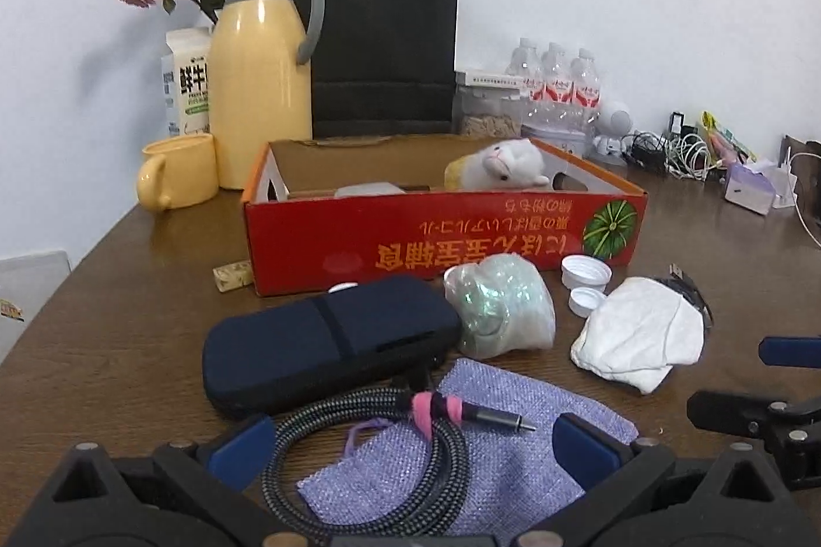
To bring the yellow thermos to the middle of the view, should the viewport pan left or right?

Left.

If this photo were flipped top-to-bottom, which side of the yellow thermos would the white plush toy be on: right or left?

Right.

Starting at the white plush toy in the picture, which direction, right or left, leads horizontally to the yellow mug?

Left.

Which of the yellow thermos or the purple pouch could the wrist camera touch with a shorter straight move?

The purple pouch.

